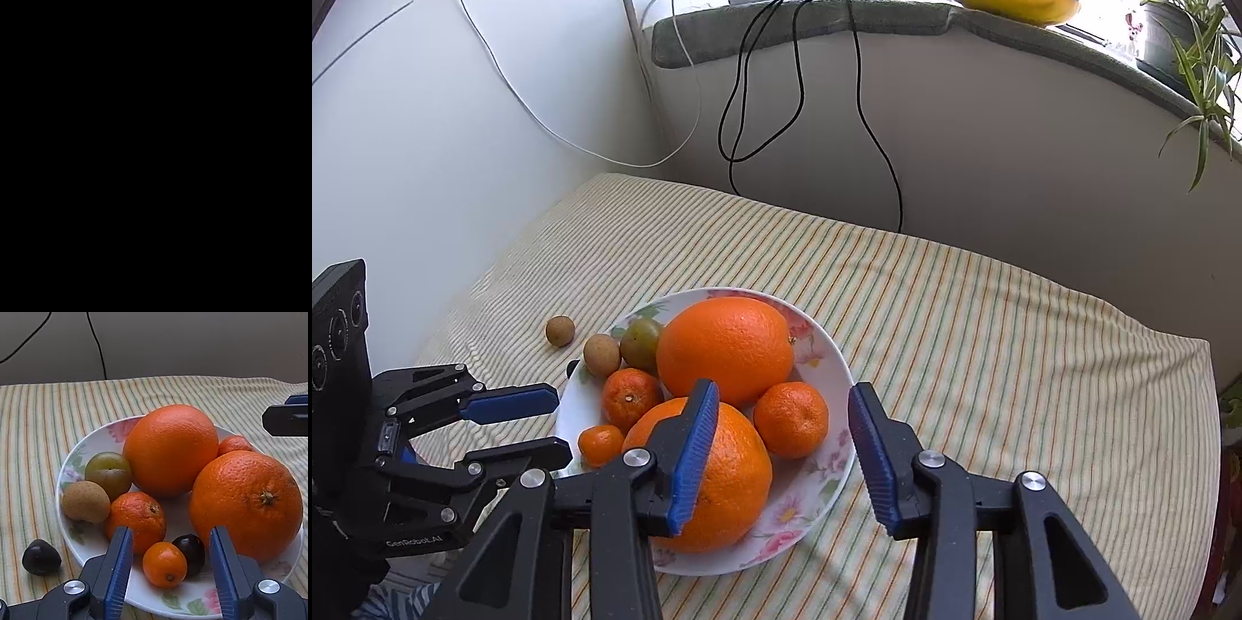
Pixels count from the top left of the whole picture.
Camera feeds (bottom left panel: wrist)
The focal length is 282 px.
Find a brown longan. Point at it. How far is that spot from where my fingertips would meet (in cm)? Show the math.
Where the fingertips would meet: at (170, 535), depth ≈ 13.1 cm
Brown longan: at (86, 501), depth ≈ 15.1 cm
Forward = object depth - fingertip depth = 15.1 - 13.1 = 2.0 cm
Right of the fingertips ≈ -4.7 cm
Down from the fingertips ≈ -1.3 cm
Total distance = sqrt(forward^2 + right^2 + down^2) = sqrt(2.0^2 + (-4.7)^2 + (-1.3)^2) = 5.3 cm
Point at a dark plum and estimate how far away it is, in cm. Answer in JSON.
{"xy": [40, 557], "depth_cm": 14.9}
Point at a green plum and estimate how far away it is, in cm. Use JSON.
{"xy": [108, 472], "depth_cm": 17.4}
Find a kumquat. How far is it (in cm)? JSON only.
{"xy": [164, 564], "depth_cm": 14.2}
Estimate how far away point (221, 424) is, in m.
0.322
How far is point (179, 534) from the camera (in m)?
0.198
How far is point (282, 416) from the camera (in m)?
0.153
